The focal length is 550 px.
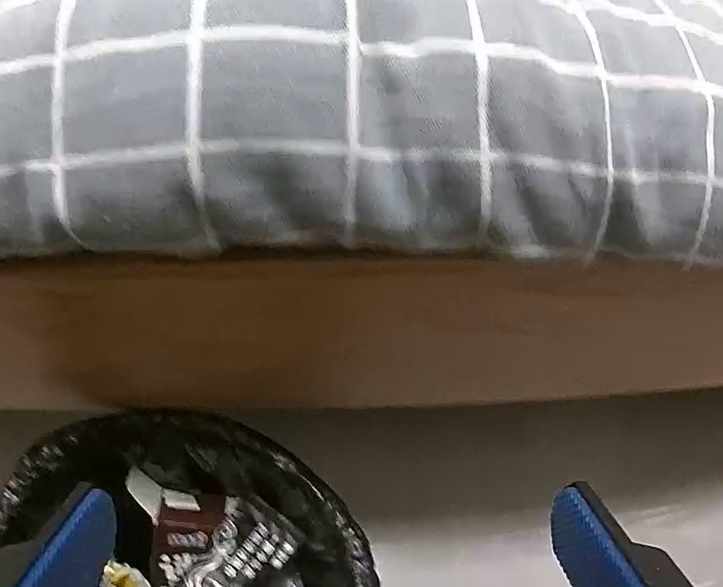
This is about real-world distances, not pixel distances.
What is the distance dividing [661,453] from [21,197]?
72.2 cm

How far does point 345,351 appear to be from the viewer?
297 mm

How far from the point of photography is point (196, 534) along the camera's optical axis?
382mm

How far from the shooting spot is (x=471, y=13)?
6.71 inches

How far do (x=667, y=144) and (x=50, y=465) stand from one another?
1.332 feet

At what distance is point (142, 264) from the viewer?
221 millimetres

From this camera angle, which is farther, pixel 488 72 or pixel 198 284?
pixel 198 284

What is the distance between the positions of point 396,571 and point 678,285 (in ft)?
1.393

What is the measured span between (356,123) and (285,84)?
0.082ft

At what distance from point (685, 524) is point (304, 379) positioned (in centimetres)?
55.9

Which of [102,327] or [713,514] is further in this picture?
[713,514]

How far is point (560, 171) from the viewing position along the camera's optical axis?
17.7 cm

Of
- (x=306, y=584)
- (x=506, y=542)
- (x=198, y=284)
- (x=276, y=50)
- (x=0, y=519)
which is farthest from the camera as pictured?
(x=506, y=542)

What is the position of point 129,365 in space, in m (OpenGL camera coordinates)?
(-0.137, -0.041, -0.301)

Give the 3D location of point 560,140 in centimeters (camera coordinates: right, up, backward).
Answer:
(6.7, 5.2, -17.3)

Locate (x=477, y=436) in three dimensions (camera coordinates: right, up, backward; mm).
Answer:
(137, -166, -621)

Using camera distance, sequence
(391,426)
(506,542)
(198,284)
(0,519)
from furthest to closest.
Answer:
1. (391,426)
2. (506,542)
3. (0,519)
4. (198,284)

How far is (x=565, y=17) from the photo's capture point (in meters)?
0.178

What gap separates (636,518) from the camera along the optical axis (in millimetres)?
569

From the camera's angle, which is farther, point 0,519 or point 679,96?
point 0,519

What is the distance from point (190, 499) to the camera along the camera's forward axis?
0.398 metres

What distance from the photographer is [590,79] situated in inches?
6.75

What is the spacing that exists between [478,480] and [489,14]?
1.737 ft
